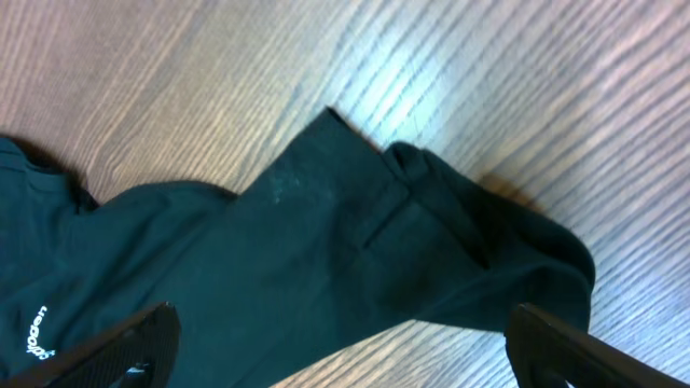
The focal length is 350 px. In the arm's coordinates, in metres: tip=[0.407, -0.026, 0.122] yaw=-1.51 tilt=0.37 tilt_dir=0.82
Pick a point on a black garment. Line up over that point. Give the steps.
Black garment: pixel (362, 243)
Going straight down, the gripper lands at: (395, 216)
Error right in the picture ≈ -0.020 m
Error up in the picture ≈ -0.019 m
Picture right, in the arm's axes = (cos(yaw), sin(yaw)) = (cos(-1.51), sin(-1.51)) = (0.061, -0.998)
Picture up, in the arm's axes = (-sin(yaw), cos(yaw)) = (0.998, 0.061)
Move = error right × picture right + error up × picture up = -0.020 × (0.061, -0.998) + (-0.019) × (0.998, 0.061) = (-0.020, 0.019) m
New position = tip + move = (0.407, -0.026) + (-0.020, 0.019) = (0.387, -0.007) m
Length of the move = √((-0.020)² + 0.019²) = 0.028 m
Lined up to begin with (within 0.02 m)? 0.028 ≥ 0.02, so no
